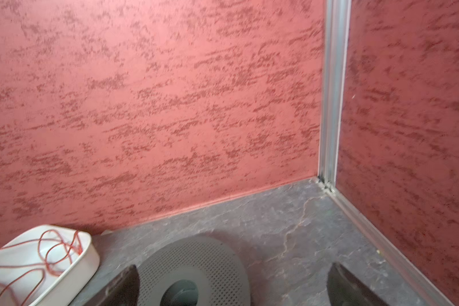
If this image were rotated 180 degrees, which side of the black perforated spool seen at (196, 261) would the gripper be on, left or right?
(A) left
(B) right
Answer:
A
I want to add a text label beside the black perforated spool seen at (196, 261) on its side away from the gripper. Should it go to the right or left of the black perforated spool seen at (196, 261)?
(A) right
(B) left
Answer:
B
